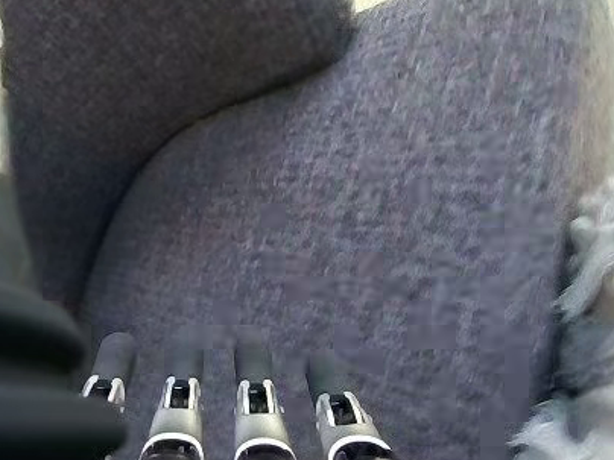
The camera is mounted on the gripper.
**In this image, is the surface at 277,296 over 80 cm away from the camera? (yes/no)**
no

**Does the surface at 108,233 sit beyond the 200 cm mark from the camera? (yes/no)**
no

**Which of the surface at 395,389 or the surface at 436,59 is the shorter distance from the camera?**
the surface at 395,389

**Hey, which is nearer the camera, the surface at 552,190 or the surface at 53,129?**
the surface at 552,190

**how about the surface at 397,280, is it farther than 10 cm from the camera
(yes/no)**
yes

